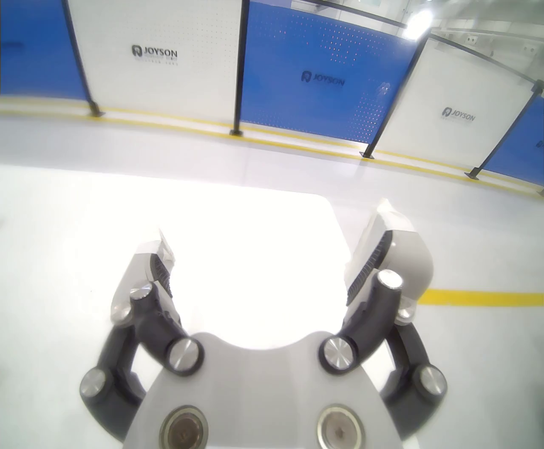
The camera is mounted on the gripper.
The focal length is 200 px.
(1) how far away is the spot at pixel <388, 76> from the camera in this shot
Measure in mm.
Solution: approximately 1732 millimetres
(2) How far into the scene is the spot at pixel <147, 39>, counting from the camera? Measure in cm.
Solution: approximately 146.3 centimetres
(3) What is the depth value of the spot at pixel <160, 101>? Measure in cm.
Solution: approximately 177.8 centimetres
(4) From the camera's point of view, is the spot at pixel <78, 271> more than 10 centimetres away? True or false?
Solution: true
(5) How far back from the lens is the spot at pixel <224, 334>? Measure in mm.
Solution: approximately 247 millimetres
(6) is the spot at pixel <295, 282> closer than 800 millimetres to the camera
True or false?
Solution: true
